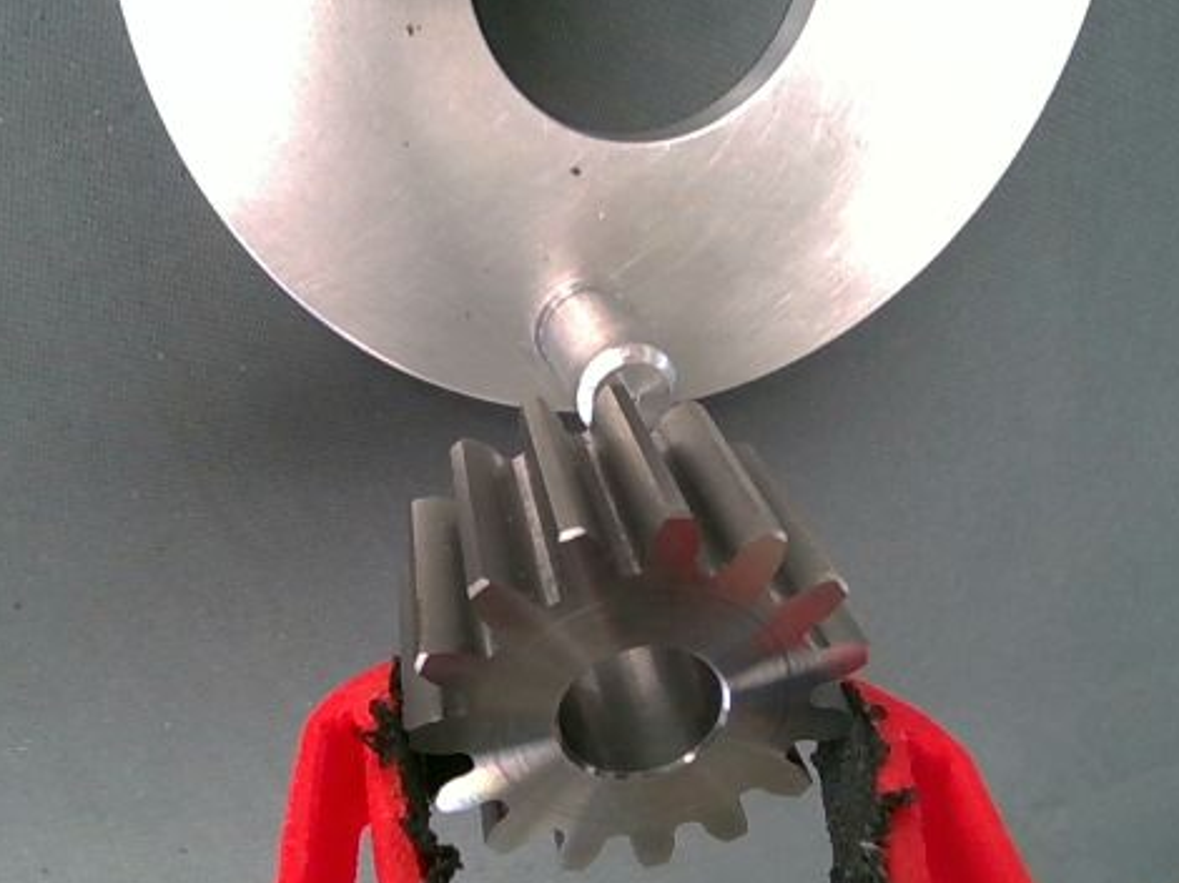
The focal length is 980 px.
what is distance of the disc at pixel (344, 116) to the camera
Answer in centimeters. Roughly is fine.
13 centimeters, roughly.
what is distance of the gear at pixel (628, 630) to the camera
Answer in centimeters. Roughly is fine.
8 centimeters, roughly.
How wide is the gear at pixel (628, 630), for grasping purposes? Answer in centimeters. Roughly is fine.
Around 4 centimeters, I'd say.
